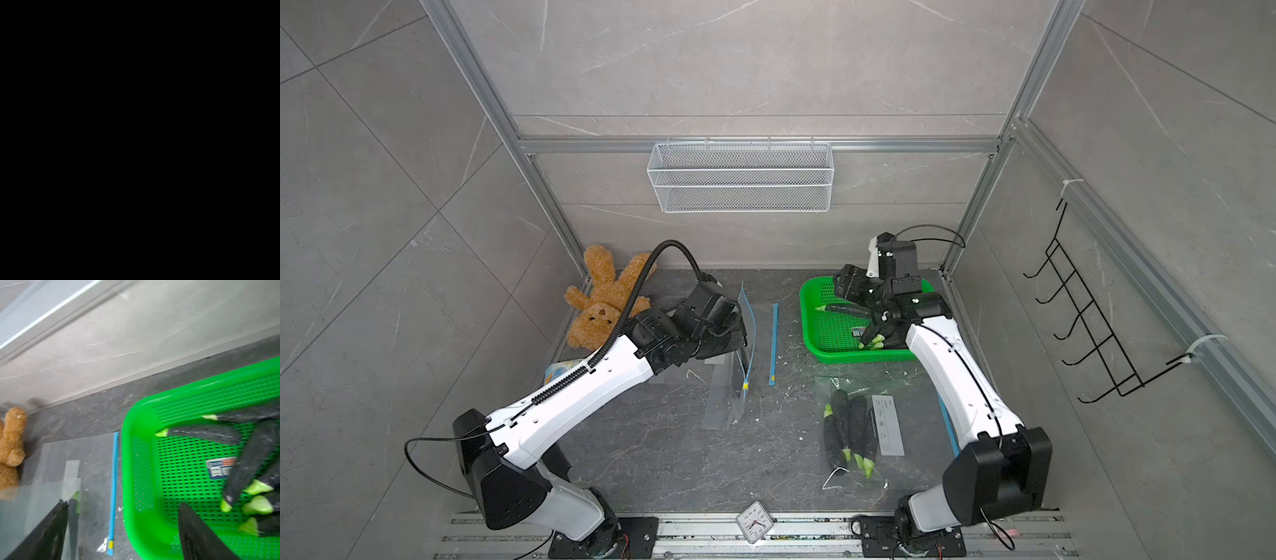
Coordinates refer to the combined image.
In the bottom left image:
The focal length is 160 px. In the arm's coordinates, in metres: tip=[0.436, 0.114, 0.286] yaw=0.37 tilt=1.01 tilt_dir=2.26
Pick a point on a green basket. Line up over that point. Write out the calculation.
Green basket: pixel (150, 401)
Where the gripper would land: (186, 508)
Error right in the image ≈ -0.027 m
Error up in the image ≈ 0.178 m
Image right, in the arm's axes = (cos(yaw), sin(yaw)) = (cos(0.37), sin(0.37)) = (0.932, 0.362)
Image up, in the arm's axes = (-sin(yaw), cos(yaw)) = (-0.362, 0.932)
Move = error right × image right + error up × image up = -0.027 × (0.932, 0.362) + 0.178 × (-0.362, 0.932) = (-0.090, 0.156) m
New position = tip + move = (0.436, 0.114) + (-0.090, 0.156) = (0.346, 0.270) m
Distance to move = √((-0.090)² + 0.156²) = 0.180 m
Already lined up (within 0.02 m)? 0.180 ≥ 0.02, so no
